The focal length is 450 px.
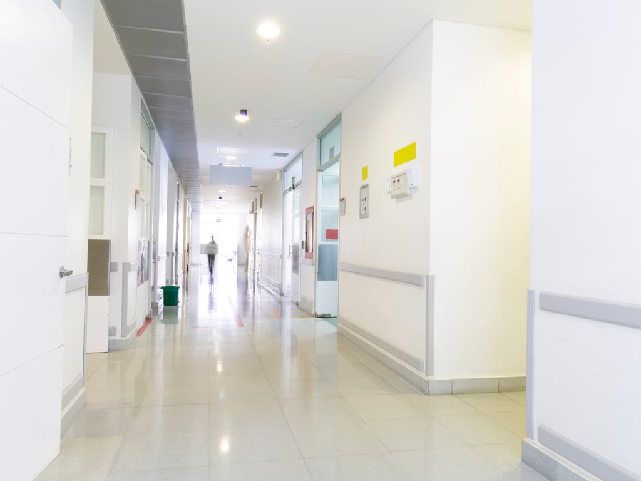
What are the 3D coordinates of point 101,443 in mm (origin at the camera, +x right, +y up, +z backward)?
(-1389, -1281, -2784)

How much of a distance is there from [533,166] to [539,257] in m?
0.54

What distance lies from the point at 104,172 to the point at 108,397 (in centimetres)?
267

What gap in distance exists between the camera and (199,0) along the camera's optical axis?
12.1 feet

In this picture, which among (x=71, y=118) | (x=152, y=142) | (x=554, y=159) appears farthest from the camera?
(x=152, y=142)

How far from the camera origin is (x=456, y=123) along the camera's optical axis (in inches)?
159

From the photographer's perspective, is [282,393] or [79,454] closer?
[79,454]

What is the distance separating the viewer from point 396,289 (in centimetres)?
468

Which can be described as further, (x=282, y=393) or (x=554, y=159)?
(x=282, y=393)

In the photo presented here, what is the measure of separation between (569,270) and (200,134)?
23.1ft

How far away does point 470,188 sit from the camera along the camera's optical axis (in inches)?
159

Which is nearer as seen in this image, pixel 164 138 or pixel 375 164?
pixel 375 164

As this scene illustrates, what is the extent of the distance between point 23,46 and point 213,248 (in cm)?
1701

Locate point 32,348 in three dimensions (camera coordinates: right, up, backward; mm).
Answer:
(-1513, -568, -2303)

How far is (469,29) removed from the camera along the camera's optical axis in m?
4.07

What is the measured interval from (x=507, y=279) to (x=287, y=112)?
4.13m

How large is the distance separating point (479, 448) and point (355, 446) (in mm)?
793

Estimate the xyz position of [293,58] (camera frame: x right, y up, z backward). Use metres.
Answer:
(-0.29, 1.96, -4.79)

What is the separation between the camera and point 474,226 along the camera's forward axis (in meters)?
4.05

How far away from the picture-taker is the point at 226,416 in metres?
3.27

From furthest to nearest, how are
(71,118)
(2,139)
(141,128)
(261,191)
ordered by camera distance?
(261,191) > (141,128) > (71,118) > (2,139)

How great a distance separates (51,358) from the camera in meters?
2.52

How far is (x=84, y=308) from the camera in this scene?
347cm
